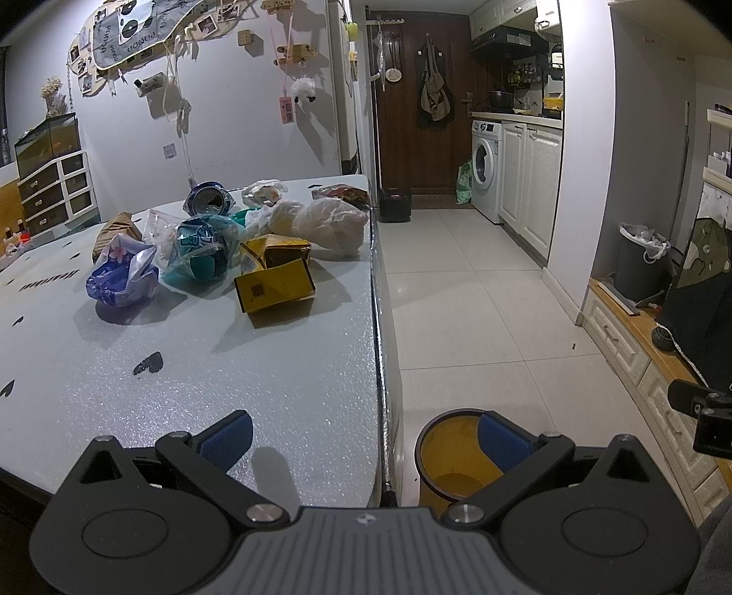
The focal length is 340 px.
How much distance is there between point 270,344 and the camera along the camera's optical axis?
0.717 ft

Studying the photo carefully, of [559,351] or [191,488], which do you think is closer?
[191,488]

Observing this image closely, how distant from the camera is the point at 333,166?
1.118m

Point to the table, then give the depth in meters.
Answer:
(274, 389), 0.185 meters

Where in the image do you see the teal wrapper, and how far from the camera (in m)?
(198,249), 0.276 m

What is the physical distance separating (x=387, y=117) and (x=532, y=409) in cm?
277.9

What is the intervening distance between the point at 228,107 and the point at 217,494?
1.313 metres

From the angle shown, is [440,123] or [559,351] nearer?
[559,351]

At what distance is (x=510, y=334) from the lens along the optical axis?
1.403 m

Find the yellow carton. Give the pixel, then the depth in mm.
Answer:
[274,286], 237 mm

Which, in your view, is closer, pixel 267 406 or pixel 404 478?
pixel 267 406

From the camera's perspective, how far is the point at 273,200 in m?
0.500

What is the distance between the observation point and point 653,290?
1022 millimetres

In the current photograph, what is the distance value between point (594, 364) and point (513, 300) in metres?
0.552

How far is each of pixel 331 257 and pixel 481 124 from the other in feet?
9.093

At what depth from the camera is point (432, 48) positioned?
2.263 metres

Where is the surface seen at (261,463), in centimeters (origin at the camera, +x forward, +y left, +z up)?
(14.6, 4.8, -6.0)

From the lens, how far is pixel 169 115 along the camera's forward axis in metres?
0.945

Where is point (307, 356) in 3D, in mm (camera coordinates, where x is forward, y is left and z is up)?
(207, 35, -14)

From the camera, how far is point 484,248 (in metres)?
2.128
